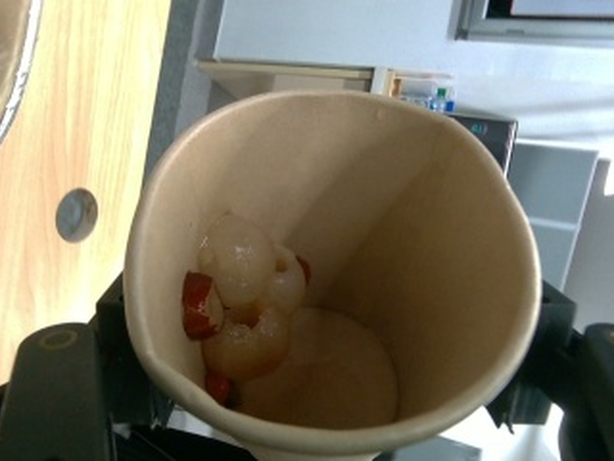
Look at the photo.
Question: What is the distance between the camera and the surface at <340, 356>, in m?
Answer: 0.134 metres.

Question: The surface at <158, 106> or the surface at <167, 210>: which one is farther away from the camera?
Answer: The surface at <158, 106>.

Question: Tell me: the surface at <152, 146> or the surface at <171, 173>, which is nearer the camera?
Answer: The surface at <171, 173>.

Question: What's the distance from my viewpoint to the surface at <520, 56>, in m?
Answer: 1.293 metres.

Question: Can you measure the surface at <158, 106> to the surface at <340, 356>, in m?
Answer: 1.438 metres.

